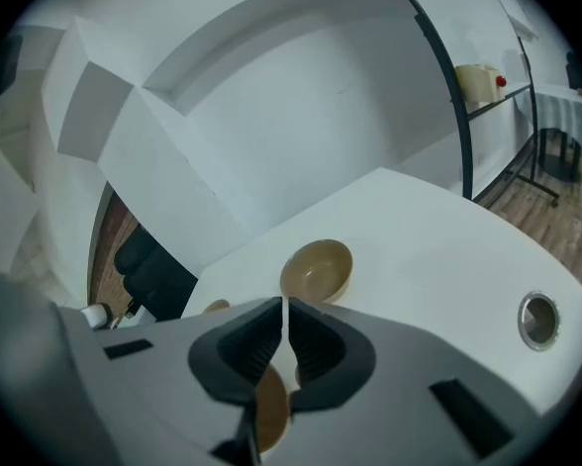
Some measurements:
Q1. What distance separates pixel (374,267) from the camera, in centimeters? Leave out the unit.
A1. 21.0

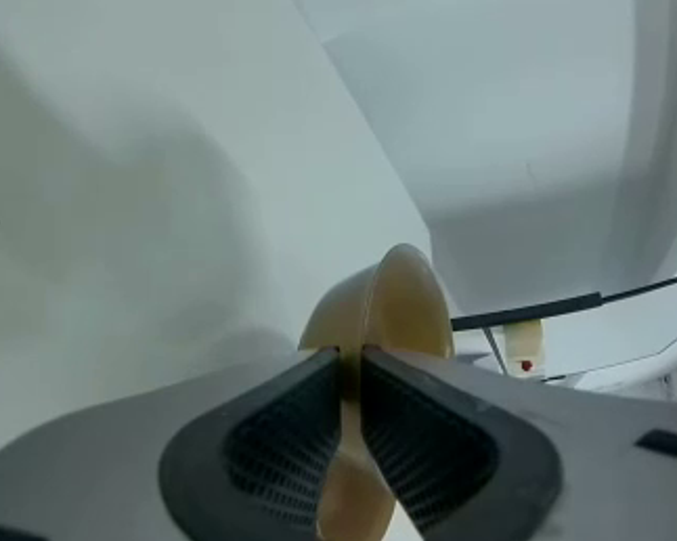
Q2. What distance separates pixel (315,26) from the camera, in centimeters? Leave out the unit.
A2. 32.4

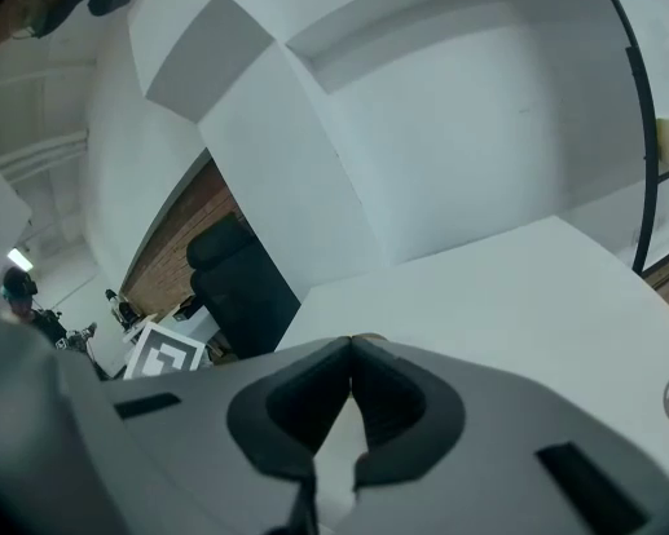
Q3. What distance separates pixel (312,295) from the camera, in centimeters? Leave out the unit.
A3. 63.6

